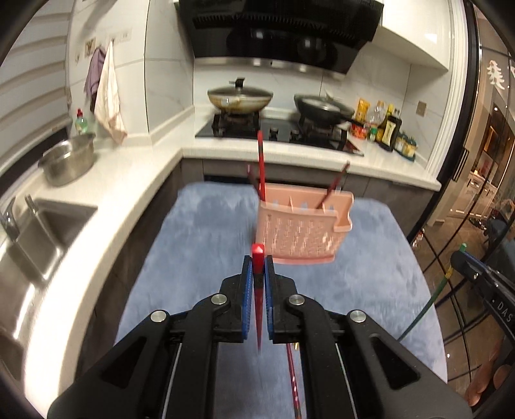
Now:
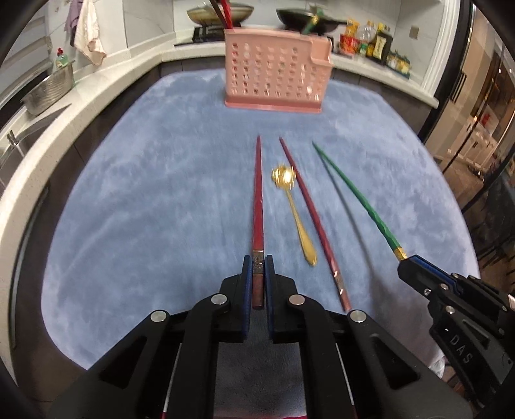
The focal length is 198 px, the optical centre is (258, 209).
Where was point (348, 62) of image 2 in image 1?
[359, 164]
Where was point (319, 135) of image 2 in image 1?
[330, 292]
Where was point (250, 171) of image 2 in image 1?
hidden
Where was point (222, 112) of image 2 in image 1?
hidden
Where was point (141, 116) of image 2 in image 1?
[176, 254]
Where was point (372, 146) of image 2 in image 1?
[371, 293]
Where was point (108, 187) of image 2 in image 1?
hidden
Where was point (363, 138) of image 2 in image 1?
[366, 285]
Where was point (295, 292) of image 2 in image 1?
on the gripper
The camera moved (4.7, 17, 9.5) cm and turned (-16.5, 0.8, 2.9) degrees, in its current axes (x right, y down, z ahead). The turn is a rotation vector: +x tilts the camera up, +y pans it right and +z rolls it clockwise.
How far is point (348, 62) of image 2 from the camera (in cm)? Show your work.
Match in image 1: (359, 164)
Lens distortion: too large to triangulate
Estimated depth ≈ 54.5 cm
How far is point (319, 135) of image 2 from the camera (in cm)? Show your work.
Match in image 1: (330, 292)
Lens distortion: too large to triangulate
Estimated depth ≈ 29.1 cm
